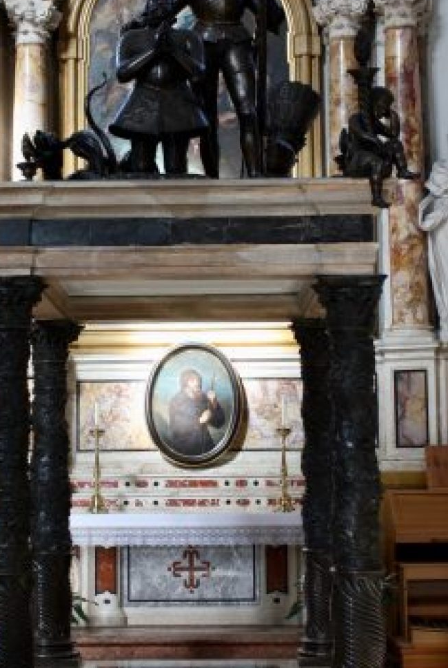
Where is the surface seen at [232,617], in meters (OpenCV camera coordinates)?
(0.08, 2.69, 14.24)

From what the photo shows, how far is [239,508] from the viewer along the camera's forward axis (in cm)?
1426

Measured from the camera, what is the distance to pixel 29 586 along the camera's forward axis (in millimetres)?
8836

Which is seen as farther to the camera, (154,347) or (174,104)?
(154,347)

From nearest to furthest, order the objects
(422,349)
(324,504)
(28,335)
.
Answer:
(28,335) → (324,504) → (422,349)

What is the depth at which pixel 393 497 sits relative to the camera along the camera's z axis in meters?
13.1

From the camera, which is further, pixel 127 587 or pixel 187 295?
pixel 127 587

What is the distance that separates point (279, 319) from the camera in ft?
36.3

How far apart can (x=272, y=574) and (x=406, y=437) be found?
1.83m

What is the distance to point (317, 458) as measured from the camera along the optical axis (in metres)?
10.7

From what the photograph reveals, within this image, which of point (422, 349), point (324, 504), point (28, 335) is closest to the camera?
point (28, 335)

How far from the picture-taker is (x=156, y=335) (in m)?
14.7

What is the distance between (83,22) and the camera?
15631mm

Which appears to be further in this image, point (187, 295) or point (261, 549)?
point (261, 549)

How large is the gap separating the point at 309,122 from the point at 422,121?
564cm

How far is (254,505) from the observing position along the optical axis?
1429cm

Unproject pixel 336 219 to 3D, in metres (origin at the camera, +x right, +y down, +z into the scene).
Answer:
(0.67, -0.68, 8.85)

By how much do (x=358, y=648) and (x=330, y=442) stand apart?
6.70 ft

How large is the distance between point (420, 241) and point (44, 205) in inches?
253

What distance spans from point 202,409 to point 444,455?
8.11ft

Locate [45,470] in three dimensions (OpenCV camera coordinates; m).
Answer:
(-1.28, 0.98, 10.72)

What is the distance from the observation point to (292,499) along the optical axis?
14184mm

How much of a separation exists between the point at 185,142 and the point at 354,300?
158 centimetres
